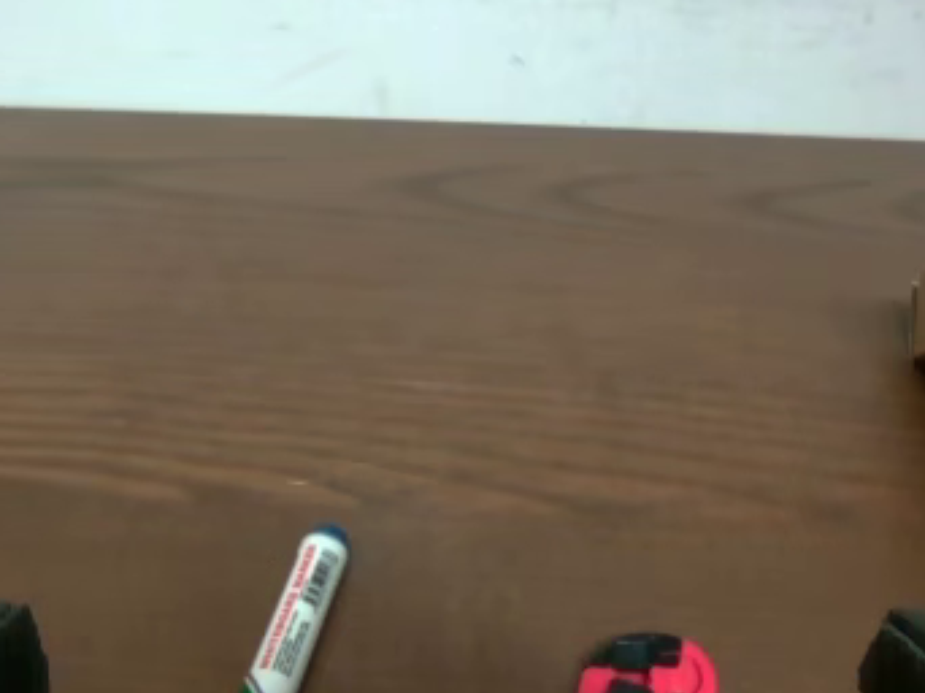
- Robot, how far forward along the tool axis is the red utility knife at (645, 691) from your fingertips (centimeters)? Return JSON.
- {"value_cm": 10.5}
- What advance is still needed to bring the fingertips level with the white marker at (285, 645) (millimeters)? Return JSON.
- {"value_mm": 116}
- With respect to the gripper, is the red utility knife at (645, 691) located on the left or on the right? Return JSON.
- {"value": "right"}
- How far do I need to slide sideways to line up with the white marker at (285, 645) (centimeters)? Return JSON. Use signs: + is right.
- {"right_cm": -4.5}
